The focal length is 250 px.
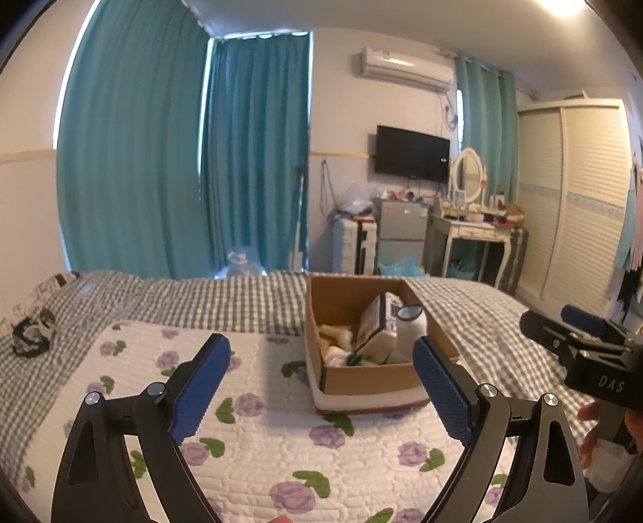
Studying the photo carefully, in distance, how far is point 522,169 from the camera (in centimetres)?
191.3

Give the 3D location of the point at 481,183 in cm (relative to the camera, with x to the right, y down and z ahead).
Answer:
(155.0, -76.5, 199.5)

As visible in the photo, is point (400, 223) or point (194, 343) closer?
point (194, 343)

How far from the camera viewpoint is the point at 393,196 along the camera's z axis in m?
1.895

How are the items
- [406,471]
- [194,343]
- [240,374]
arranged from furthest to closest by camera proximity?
1. [194,343]
2. [240,374]
3. [406,471]

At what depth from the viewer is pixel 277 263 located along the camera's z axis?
7.525 feet

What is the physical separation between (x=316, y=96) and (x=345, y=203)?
3.277 feet

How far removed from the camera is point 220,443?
0.790ft

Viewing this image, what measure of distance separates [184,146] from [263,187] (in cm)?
78.5

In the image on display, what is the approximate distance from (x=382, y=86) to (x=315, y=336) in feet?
7.571

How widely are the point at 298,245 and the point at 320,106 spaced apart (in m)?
1.252

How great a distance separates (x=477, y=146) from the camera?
190.0 cm

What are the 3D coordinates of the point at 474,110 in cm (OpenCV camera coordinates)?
(149.8, -149.5, 178.8)

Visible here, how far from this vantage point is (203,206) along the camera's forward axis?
6.612 feet

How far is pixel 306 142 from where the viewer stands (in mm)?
2015

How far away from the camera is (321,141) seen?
196.8 cm

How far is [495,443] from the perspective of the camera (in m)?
0.046

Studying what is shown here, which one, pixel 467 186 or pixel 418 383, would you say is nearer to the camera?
pixel 418 383

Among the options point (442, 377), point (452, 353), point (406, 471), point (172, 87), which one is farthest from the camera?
point (172, 87)

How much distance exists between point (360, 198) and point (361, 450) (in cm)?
181.5

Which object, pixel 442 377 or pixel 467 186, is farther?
pixel 467 186

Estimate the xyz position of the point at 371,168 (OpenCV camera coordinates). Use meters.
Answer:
(0.428, -0.799, 2.031)

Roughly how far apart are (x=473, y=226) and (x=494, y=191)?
27.44 inches
